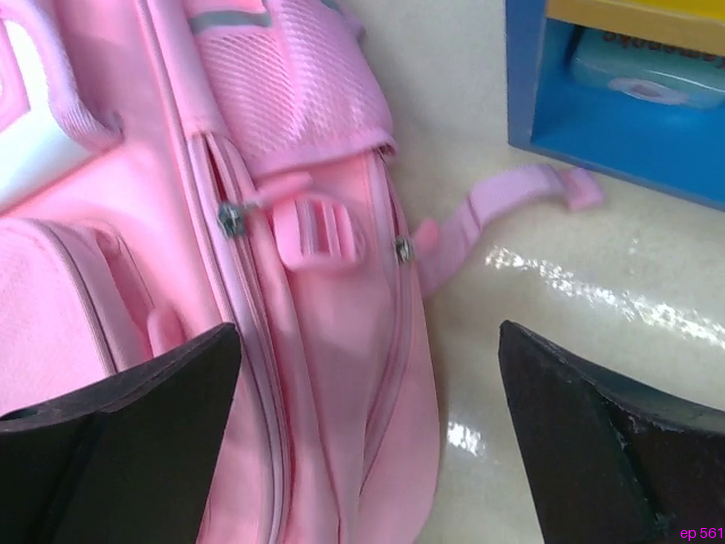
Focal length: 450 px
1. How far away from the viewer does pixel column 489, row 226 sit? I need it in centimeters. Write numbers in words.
Twenty-five centimetres.
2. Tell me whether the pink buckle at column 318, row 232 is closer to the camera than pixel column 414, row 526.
Yes.
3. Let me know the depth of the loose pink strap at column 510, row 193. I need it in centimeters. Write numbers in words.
Twenty-three centimetres.
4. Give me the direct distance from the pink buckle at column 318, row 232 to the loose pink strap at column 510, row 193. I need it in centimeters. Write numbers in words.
Twelve centimetres.
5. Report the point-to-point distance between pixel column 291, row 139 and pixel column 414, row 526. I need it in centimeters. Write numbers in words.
Twenty-one centimetres.
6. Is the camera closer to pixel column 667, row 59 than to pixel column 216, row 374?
No.
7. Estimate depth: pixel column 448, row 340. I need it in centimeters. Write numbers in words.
Twenty-six centimetres.
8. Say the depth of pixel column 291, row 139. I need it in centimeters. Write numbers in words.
Seventeen centimetres.
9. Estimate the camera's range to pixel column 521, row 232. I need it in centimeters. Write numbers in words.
Twenty-five centimetres.
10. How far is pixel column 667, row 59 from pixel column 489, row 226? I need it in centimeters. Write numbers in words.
Eleven centimetres.
